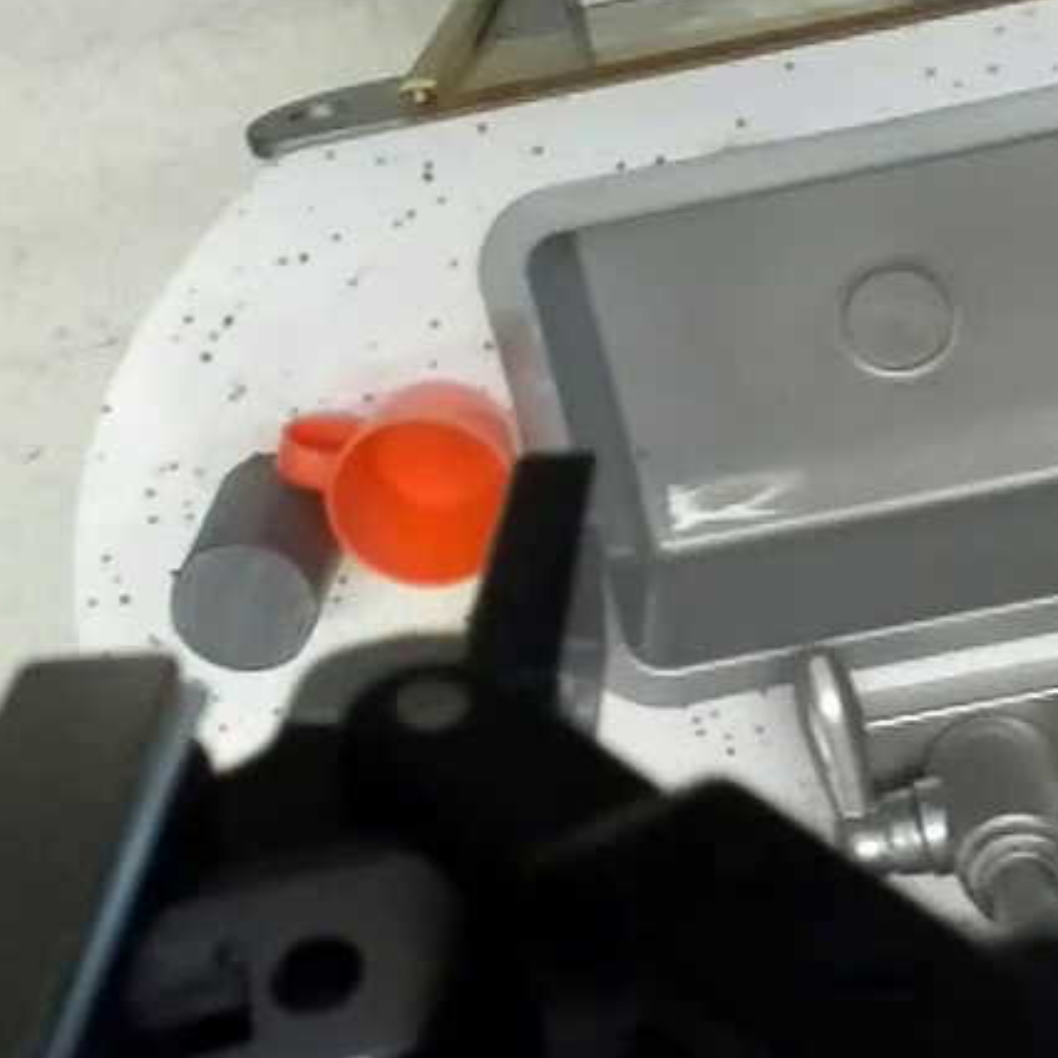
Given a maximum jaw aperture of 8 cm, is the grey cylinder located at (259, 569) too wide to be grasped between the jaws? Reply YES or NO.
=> NO.
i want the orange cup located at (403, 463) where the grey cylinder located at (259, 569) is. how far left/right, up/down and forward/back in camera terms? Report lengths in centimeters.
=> Left 3.6 cm, down 2.9 cm, back 2.0 cm.
